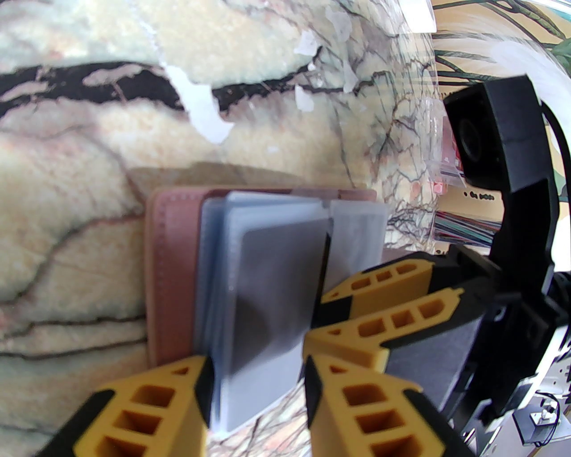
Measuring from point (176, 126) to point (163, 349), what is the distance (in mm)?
64

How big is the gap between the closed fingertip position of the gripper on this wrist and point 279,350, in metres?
0.025

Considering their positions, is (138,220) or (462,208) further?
(462,208)

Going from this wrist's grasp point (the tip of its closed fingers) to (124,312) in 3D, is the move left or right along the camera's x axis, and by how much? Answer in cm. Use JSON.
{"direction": "left", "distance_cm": 3.2}

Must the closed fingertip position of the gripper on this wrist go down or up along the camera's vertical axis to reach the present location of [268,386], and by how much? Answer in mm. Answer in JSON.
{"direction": "down", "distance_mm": 25}

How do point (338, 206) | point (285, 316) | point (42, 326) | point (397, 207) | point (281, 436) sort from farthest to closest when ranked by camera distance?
point (397, 207) > point (281, 436) > point (338, 206) > point (285, 316) > point (42, 326)

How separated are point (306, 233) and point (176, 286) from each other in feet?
0.175

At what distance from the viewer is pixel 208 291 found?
0.084 metres

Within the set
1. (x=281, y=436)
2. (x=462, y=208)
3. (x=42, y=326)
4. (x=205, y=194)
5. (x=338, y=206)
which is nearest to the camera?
(x=42, y=326)

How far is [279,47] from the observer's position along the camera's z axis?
106 mm

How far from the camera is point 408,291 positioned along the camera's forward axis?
0.385 ft

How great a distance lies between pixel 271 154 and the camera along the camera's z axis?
4.40 inches

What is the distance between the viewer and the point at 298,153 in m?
0.124

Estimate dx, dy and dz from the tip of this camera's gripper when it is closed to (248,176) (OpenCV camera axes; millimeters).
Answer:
(2, -61, 12)

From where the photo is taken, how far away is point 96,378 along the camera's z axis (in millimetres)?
66

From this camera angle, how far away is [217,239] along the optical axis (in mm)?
83

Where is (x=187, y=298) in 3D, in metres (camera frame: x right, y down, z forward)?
(-0.020, 0.022, 0.082)

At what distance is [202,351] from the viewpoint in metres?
0.088

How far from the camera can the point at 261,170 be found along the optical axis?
109 mm

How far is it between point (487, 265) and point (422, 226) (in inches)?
12.84

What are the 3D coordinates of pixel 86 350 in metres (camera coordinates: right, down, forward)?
(-0.047, 0.035, 0.064)

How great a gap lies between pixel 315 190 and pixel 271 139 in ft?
0.098

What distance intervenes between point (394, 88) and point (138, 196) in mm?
245

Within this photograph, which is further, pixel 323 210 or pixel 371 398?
pixel 323 210

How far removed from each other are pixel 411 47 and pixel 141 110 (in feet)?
1.204

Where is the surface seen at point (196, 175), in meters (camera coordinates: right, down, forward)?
(-0.018, -0.013, 0.087)

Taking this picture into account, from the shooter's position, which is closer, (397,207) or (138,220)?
(138,220)
